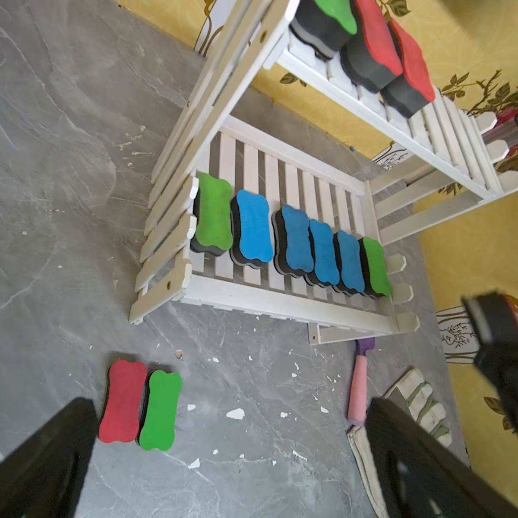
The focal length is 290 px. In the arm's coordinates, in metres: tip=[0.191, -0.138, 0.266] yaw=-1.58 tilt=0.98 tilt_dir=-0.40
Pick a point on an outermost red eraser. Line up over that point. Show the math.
Outermost red eraser: pixel (128, 373)
Spot straight below the gripper: (103, 394)
Offset right in the picture ≈ 0.020 m
Offset up in the picture ≈ 0.019 m
Picture right, in the arm's axes = (cos(yaw), sin(yaw)) = (cos(-1.58), sin(-1.58)) = (-0.009, -1.000)
Picture up, in the arm's axes = (-sin(yaw), cos(yaw)) = (1.000, -0.009)
Move = offset right * picture right + offset up * picture up = 0.020 * (-0.009, -1.000) + 0.019 * (1.000, -0.009) = (0.019, -0.020) m
New position = tip + move = (0.191, -0.138) + (0.019, -0.020) = (0.210, -0.158) m
Distance to move = sqrt(0.019^2 + (-0.020)^2) = 0.028 m
Lined up already (within 0.02 m)? 0.028 >= 0.02, so no
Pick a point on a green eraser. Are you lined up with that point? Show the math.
Green eraser: pixel (157, 434)
Spot straight below the gripper: (103, 394)
Offset right in the picture ≈ 0.056 m
Offset up in the picture ≈ -0.036 m
Picture right, in the arm's axes = (cos(yaw), sin(yaw)) = (cos(-1.58), sin(-1.58)) = (-0.009, -1.000)
Picture up, in the arm's axes = (-sin(yaw), cos(yaw)) = (1.000, -0.009)
Move = offset right * picture right + offset up * picture up = 0.056 * (-0.009, -1.000) + (-0.036) * (1.000, -0.009) = (-0.037, -0.056) m
New position = tip + move = (0.191, -0.138) + (-0.037, -0.056) = (0.154, -0.194) m
Distance to move = sqrt((-0.037)^2 + (-0.056)^2) = 0.067 m
Lined up (within 0.02 m)? 0.067 >= 0.02, so no
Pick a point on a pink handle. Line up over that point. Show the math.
Pink handle: pixel (355, 416)
Spot straight below the gripper: (103, 394)
Offset right in the picture ≈ 0.369 m
Offset up in the picture ≈ -0.034 m
Picture right, in the arm's axes = (cos(yaw), sin(yaw)) = (cos(-1.58), sin(-1.58)) = (-0.009, -1.000)
Picture up, in the arm's axes = (-sin(yaw), cos(yaw)) = (1.000, -0.009)
Move = offset right * picture right + offset up * picture up = 0.369 * (-0.009, -1.000) + (-0.034) * (1.000, -0.009) = (-0.037, -0.369) m
New position = tip + move = (0.191, -0.138) + (-0.037, -0.369) = (0.154, -0.507) m
Distance to move = sqrt((-0.037)^2 + (-0.369)^2) = 0.371 m
Lined up already (within 0.02 m)? 0.371 >= 0.02, so no
